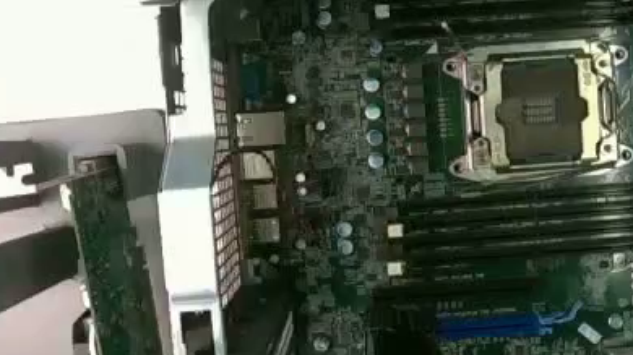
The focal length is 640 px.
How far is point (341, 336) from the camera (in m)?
0.36
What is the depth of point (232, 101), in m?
0.32
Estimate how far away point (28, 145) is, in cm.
36.2
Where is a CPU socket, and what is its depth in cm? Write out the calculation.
Position in the image: (541, 101)
Opposite edges: (464, 116), (615, 106)
Size in pixels = sqrt((615 - 464)^2 + (116 - 106)^2) = 151 px
Real size ≈ 8.3 cm
Distance from the camera = focal length * real size / size in pixels = 640 * 8.3 / 151 = 35.2 cm
